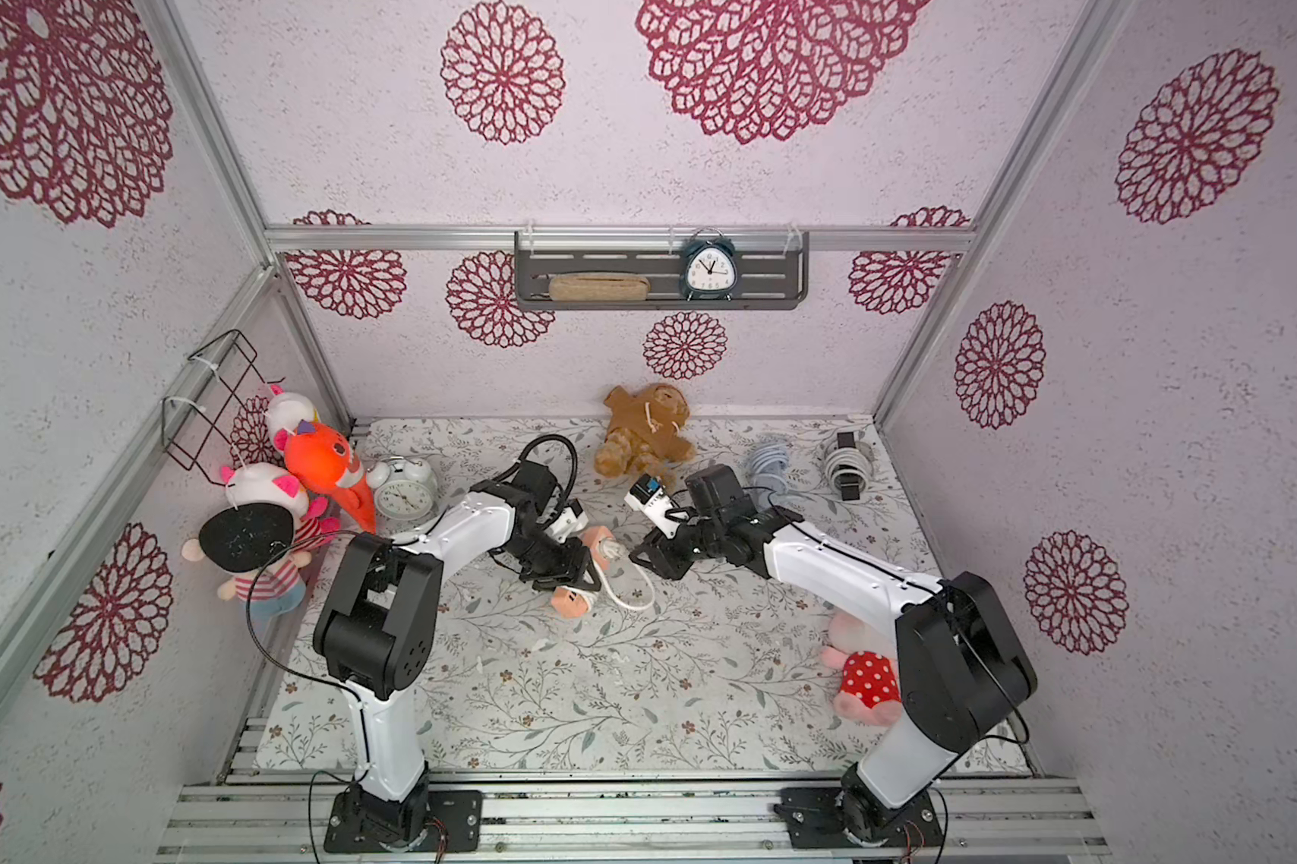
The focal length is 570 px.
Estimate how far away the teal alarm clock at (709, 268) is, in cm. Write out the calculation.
Physical size ≈ 9.6 cm
Edge pixels: (709, 238), (709, 299)
Size in pixels = 299 − 238 = 61 px
Distance from the camera = focal length × physical size ÷ size in pixels = 570 × 9.6 ÷ 61 = 89.7 cm
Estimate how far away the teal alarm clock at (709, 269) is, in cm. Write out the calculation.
Physical size ≈ 9.9 cm
Edge pixels: (678, 269), (740, 269)
Size in pixels = 740 − 678 = 62 px
Distance from the camera = focal length × physical size ÷ size in pixels = 570 × 9.9 ÷ 62 = 91.0 cm
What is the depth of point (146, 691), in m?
0.72
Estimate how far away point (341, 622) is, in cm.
52.2
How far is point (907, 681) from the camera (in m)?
0.50
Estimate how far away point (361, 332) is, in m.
1.10
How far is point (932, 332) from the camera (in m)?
1.08
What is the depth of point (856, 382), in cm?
121.2
